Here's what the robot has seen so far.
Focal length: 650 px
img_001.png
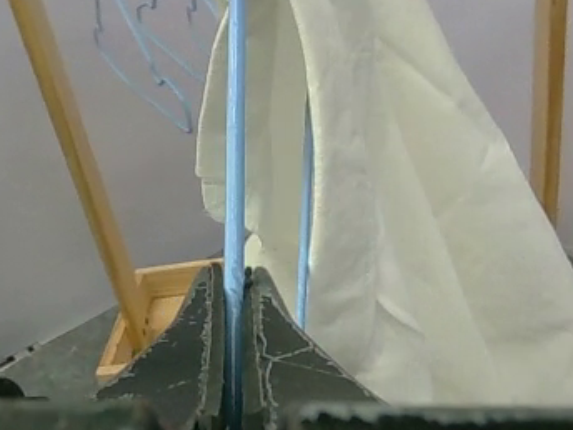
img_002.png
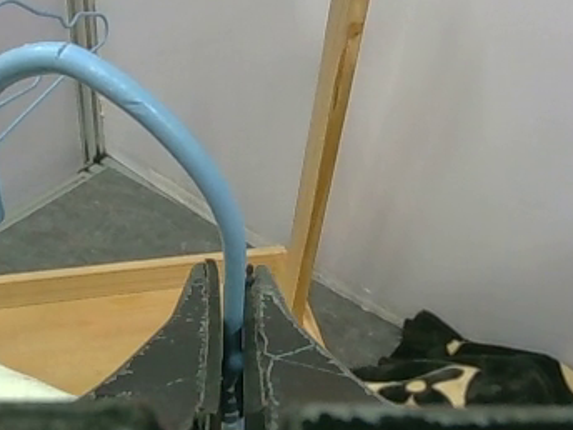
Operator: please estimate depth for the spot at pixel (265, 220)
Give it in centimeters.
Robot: 100.1 centimeters, roughly.
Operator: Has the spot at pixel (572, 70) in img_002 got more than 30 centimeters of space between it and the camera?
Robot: Yes
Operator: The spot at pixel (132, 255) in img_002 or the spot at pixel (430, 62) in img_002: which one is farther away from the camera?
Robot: The spot at pixel (132, 255) in img_002, by depth.
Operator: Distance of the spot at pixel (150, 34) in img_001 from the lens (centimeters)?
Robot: 97.1 centimeters from the camera.
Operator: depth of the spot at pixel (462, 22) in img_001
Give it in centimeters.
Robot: 92.2 centimeters, roughly.
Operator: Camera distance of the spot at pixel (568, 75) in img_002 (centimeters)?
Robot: The camera is 64.3 centimeters from the spot at pixel (568, 75) in img_002.
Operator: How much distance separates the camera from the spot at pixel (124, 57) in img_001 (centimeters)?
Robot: Around 95.2 centimeters.
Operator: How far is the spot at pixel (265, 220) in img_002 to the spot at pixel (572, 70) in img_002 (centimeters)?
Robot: Best guess: 49.7 centimeters.
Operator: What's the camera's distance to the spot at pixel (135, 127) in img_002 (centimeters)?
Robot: 109.8 centimeters.
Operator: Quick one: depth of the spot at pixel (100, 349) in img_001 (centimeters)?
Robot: The spot at pixel (100, 349) in img_001 sits about 88.5 centimeters away.
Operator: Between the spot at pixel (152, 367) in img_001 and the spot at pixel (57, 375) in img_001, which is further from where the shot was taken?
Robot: The spot at pixel (57, 375) in img_001.
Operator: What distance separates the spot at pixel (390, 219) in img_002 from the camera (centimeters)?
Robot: 85.4 centimeters.
